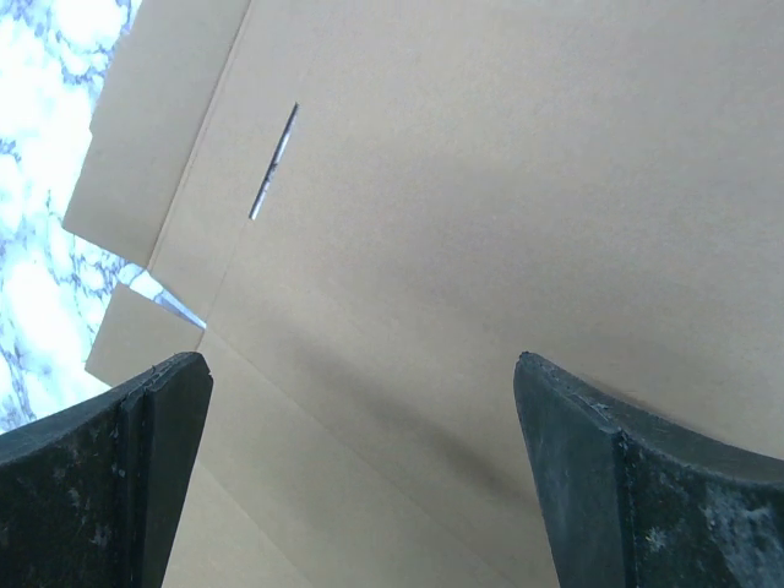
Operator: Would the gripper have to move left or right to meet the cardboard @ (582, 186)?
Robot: Right
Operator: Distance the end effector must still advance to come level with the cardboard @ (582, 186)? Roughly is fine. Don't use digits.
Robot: Six centimetres
